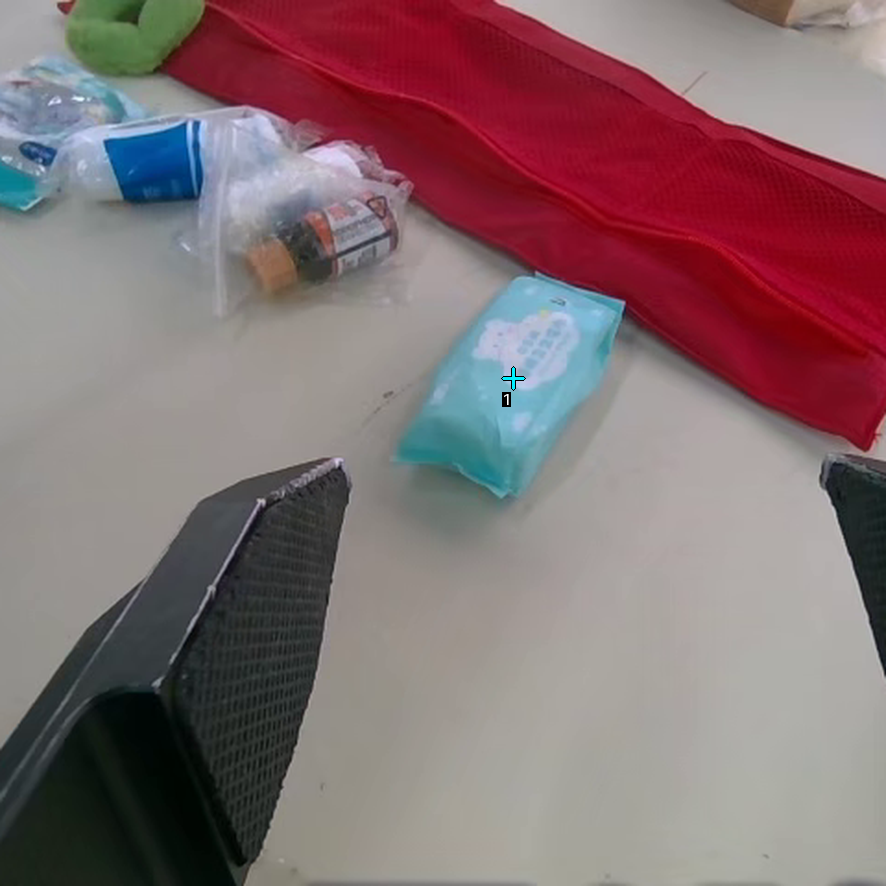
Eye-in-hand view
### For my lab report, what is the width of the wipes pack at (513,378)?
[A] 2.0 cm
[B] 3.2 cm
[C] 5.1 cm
[C] 5.1 cm

